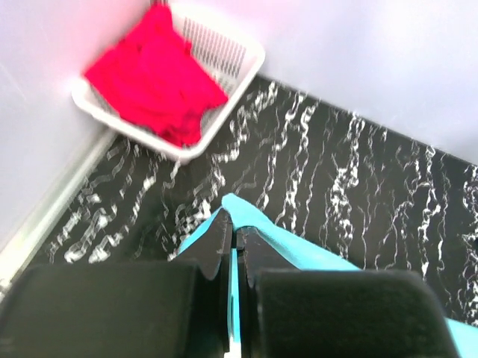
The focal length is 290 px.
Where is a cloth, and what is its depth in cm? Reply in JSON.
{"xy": [150, 77], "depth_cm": 56.3}
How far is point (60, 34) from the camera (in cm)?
44.2
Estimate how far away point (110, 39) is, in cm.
56.9
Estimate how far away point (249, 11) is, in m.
0.629
